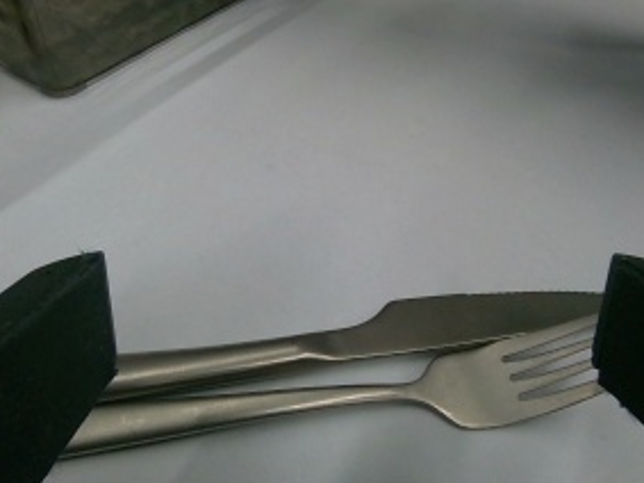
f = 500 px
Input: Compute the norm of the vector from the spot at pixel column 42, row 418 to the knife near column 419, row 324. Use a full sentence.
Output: distance from the spot at pixel column 42, row 418 to the knife near column 419, row 324 is roughly 4.3 inches
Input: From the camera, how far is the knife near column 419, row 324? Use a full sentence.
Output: By my estimate, the knife near column 419, row 324 is 6.0 inches from the camera.
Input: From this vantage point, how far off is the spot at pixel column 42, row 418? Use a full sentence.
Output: In this image, the depth of the spot at pixel column 42, row 418 is roughly 2.7 inches.
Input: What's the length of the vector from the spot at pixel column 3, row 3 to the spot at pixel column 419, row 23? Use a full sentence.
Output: The real-world distance between the spot at pixel column 3, row 3 and the spot at pixel column 419, row 23 is approximately 8.4 inches.
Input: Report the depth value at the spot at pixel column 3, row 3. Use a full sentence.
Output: Seen from the camera, the spot at pixel column 3, row 3 lies at a depth of 6.9 inches.
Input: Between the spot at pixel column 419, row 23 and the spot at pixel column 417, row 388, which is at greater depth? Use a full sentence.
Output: Out of the spot at pixel column 419, row 23 and the spot at pixel column 417, row 388, the one further from the camera is the spot at pixel column 419, row 23.
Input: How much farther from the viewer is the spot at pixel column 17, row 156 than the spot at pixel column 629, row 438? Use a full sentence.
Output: The depth offset of the spot at pixel column 17, row 156 relative to the spot at pixel column 629, row 438 is 1.4 inches.
